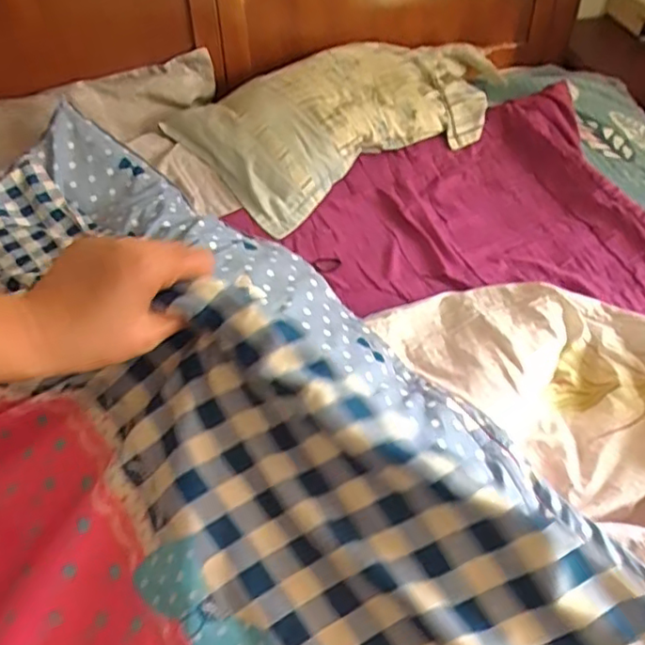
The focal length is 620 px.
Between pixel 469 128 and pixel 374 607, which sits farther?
pixel 469 128

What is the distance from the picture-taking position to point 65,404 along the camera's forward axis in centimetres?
53.7

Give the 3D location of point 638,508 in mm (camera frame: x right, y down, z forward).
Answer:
(382, 224, 748)

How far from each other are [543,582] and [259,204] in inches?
34.20

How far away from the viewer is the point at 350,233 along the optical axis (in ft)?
3.645

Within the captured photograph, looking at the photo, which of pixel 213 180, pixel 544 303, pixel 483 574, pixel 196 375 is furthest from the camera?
pixel 213 180

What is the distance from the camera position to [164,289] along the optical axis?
1.452 ft

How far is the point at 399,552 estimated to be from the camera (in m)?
0.425

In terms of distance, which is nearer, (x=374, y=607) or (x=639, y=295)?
(x=374, y=607)

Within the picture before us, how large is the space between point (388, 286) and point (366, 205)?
0.658 feet

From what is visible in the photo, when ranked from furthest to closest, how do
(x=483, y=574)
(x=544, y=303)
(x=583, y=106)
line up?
1. (x=583, y=106)
2. (x=544, y=303)
3. (x=483, y=574)

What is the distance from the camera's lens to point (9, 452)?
53.9 cm

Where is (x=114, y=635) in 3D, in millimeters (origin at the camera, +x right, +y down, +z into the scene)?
(-151, 226, 448)

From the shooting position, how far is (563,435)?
0.838 metres

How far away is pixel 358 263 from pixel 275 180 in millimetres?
222

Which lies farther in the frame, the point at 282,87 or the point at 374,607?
the point at 282,87

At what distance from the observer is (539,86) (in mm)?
1461

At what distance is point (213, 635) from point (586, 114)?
1.311 m

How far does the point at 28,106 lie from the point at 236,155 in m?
0.403

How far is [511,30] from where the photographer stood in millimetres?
1502

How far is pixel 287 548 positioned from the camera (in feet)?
1.461

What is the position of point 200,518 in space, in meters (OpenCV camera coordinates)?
(-0.087, 0.140, 0.441)

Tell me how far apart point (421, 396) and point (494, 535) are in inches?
15.39
